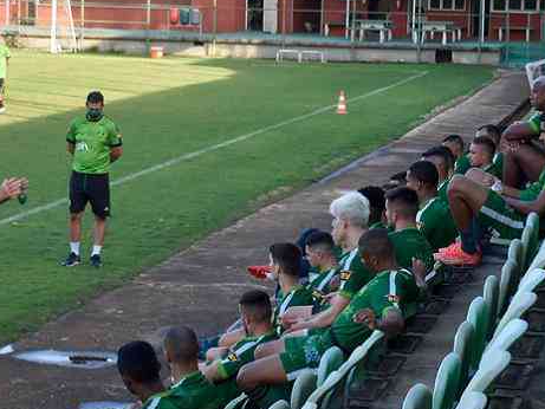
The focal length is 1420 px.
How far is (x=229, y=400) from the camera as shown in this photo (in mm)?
8080

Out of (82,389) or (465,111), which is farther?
(465,111)

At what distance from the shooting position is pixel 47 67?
44435 mm

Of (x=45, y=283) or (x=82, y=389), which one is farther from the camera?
(x=45, y=283)

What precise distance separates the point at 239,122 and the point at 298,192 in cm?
1016

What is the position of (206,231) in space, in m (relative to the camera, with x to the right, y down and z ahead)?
(-0.80, 0.32, 17.27)

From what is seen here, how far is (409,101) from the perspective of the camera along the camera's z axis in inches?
1441

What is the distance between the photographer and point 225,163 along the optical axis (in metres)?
23.9

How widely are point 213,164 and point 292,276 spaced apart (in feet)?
46.1

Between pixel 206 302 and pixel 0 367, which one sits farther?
pixel 206 302

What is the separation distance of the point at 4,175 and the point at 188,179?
2.83 m

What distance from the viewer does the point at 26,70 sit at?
143ft

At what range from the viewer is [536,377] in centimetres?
774

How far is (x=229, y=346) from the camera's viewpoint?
9.71 metres

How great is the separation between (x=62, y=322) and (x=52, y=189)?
8085 mm

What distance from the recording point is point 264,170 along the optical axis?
75.8 feet

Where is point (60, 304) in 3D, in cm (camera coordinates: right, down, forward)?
(-195, 92, 1308)

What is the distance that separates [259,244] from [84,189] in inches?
95.0

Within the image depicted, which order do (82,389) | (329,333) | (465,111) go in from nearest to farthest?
(329,333) → (82,389) → (465,111)

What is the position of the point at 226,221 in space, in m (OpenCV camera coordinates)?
(-0.58, 0.22, 17.98)

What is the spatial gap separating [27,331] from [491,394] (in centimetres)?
588

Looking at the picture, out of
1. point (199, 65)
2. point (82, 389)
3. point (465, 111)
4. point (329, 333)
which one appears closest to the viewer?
point (329, 333)

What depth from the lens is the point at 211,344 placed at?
34.0 feet
